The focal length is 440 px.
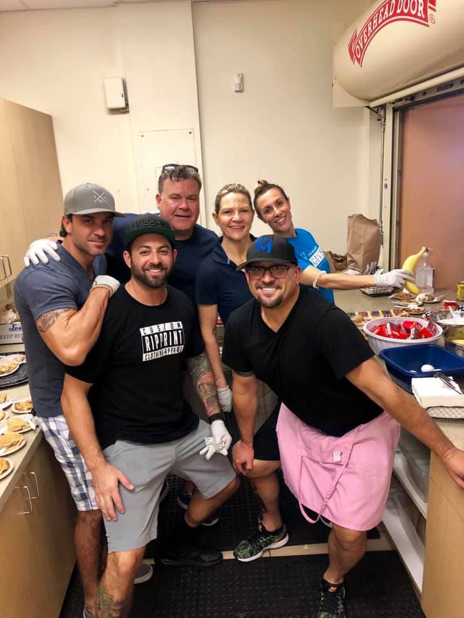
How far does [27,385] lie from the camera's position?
1986mm

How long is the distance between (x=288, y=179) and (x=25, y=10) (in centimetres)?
228

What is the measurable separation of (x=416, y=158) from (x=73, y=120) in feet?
8.44

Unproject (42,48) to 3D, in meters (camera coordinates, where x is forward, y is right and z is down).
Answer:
(3.23, -1.40, -1.93)

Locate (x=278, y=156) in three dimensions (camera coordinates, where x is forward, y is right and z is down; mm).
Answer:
(3516, 372, -1236)

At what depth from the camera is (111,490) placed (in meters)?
1.48

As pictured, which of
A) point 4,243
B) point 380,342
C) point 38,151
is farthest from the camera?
point 38,151

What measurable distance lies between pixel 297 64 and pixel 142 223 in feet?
8.29

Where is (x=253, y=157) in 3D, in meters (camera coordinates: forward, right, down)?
(3.52, 0.17, -1.23)

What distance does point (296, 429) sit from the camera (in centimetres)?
169

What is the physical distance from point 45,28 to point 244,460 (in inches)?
132

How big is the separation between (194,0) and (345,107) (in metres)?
1.35

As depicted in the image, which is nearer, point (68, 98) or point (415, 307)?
point (415, 307)

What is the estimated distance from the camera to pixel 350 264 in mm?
3061

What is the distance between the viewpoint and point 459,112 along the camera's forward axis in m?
2.85

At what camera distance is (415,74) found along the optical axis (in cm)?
220

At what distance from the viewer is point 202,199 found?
3559 millimetres

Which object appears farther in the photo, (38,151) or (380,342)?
(38,151)

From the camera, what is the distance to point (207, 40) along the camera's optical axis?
329 centimetres

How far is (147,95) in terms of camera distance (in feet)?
10.8

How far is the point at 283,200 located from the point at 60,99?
2.25 meters

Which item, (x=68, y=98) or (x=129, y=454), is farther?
(x=68, y=98)

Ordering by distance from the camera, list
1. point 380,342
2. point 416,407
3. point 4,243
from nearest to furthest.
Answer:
point 416,407 → point 380,342 → point 4,243
